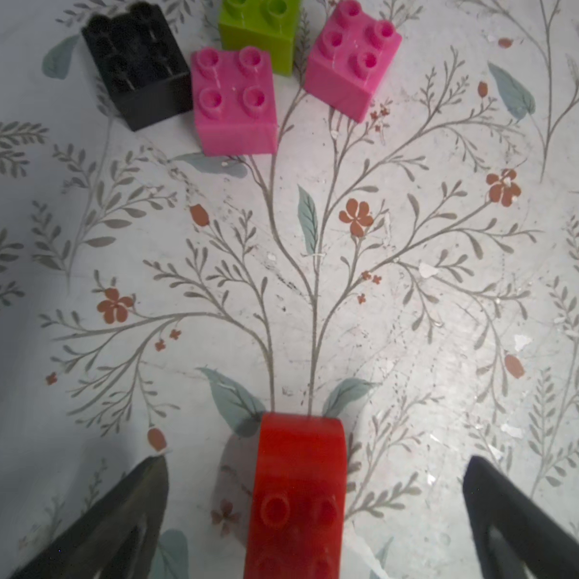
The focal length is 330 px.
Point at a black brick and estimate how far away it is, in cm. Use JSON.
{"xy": [138, 66], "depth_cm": 12.5}
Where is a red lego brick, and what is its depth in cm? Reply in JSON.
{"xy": [297, 497], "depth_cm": 10.7}
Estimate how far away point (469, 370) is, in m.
0.14
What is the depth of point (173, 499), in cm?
12.2
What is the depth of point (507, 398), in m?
0.14
